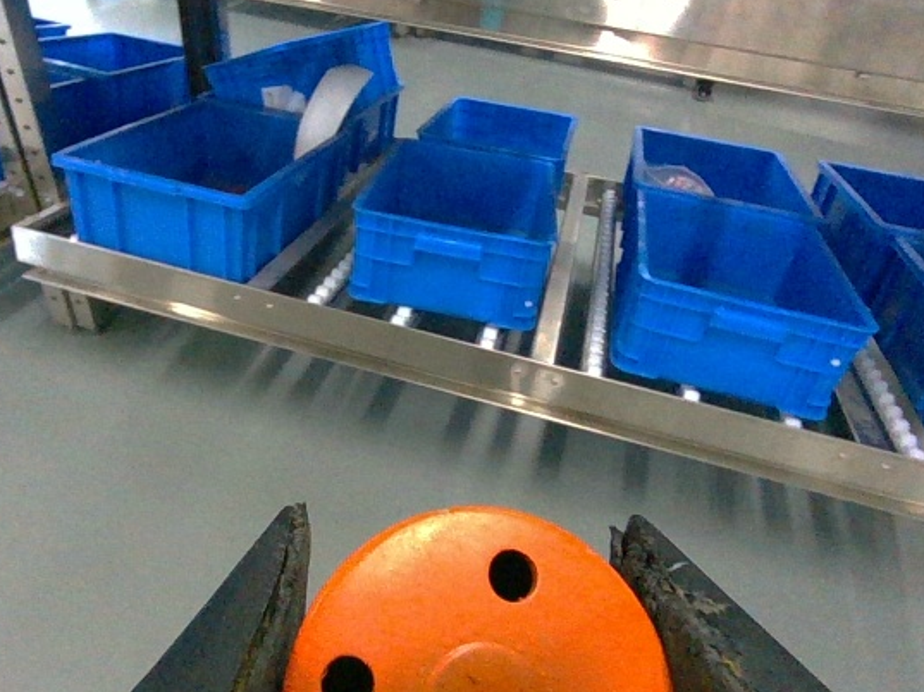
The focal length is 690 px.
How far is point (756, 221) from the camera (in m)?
1.297
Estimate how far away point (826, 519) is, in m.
1.316
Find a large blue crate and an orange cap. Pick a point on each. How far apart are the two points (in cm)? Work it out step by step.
Large blue crate: at (733, 319), depth ~ 97.0 cm
Orange cap: at (477, 620), depth ~ 7.5 cm
Offset across the image ~ 47.0 cm
Depth offset = 97.0 - 7.5 = 89.5 cm
Distance = sqrt(offset across the image**2 + depth offset**2) = sqrt(47.0**2 + 89.5**2) = 101.1 cm
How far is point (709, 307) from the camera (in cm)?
97.9
